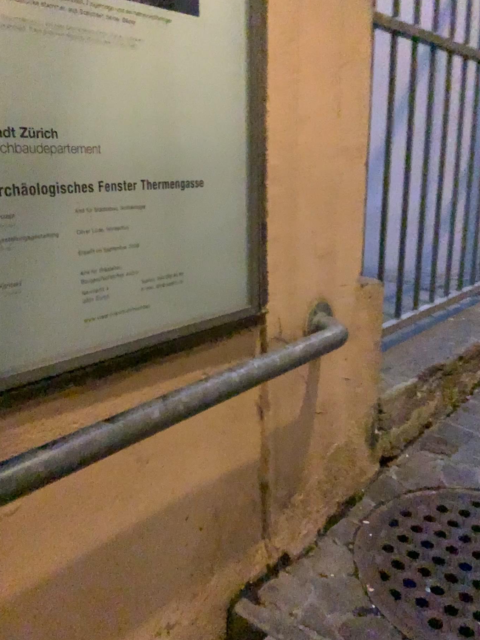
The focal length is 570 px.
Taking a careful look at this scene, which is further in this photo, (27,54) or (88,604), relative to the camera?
(88,604)

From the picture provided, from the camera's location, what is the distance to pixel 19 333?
66cm

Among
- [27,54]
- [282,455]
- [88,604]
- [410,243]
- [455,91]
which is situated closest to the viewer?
[27,54]

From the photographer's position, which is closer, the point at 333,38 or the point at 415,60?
the point at 333,38

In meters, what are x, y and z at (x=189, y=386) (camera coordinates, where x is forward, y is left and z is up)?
(0.77, 0.07, -0.09)

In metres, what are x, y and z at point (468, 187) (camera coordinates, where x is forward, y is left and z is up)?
(2.20, -0.89, 0.52)

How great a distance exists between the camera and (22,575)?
0.71 metres

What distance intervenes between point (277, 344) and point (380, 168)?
1879mm

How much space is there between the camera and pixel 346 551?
3.90ft

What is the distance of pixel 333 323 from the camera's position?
1.10 m

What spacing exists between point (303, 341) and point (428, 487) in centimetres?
67

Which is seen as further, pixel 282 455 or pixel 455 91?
pixel 455 91

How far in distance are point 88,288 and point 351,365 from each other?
0.72 meters

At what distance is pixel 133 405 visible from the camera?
0.76 metres

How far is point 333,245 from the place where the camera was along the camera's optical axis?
3.67ft

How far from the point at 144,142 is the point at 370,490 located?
1.02 m

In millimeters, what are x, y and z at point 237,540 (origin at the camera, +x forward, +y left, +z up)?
(1054, 5, -406)

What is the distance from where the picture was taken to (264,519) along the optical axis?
1107 mm

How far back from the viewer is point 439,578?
113 centimetres

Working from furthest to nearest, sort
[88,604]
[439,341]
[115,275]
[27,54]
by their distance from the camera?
1. [439,341]
2. [88,604]
3. [115,275]
4. [27,54]

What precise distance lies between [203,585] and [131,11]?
2.94 feet

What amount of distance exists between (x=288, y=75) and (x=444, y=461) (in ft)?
3.50

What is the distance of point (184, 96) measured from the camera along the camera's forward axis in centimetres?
76
